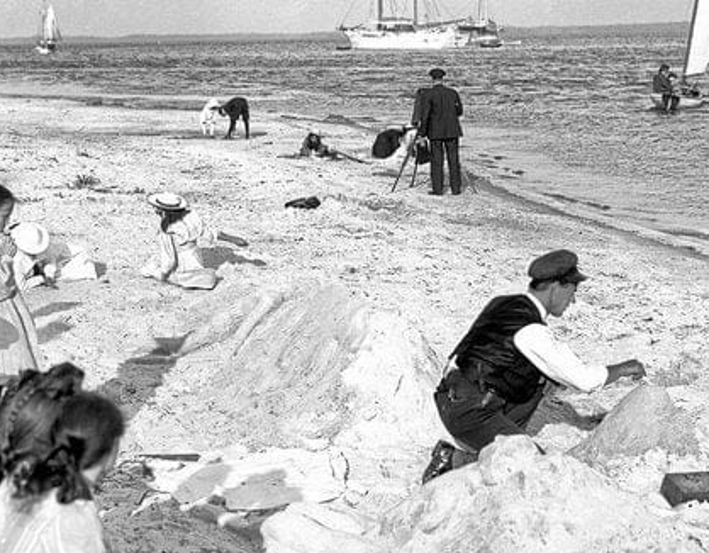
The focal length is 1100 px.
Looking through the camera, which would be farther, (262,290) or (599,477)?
(262,290)

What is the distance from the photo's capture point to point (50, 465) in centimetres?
329

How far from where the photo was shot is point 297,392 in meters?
7.10

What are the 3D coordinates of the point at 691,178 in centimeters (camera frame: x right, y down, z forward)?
(617, -181, 2009)

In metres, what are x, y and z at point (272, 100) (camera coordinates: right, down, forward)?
(-3.06, -6.55, 40.48)

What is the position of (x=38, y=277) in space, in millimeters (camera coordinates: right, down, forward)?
(-2843, -10, 9994)

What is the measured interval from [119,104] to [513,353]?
1329 inches

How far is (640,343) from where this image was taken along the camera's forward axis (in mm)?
8682

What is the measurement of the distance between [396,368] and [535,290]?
1459mm

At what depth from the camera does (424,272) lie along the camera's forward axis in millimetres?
11129

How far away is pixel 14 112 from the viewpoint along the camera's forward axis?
3143 cm

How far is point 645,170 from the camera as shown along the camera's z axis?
21.4 metres

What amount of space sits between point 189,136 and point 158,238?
45.3 feet

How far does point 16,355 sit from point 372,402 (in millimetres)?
2104

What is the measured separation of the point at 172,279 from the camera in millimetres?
10117

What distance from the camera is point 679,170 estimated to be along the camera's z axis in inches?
839

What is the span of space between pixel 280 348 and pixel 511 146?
62.7ft

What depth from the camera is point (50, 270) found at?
9915 millimetres

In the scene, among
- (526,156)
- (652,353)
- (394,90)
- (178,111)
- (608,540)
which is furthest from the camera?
(394,90)

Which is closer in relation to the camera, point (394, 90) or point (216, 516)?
point (216, 516)

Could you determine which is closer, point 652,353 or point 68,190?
point 652,353

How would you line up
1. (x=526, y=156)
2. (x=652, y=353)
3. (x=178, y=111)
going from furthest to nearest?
(x=178, y=111) > (x=526, y=156) > (x=652, y=353)

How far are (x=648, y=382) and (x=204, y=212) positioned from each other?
7.60 meters
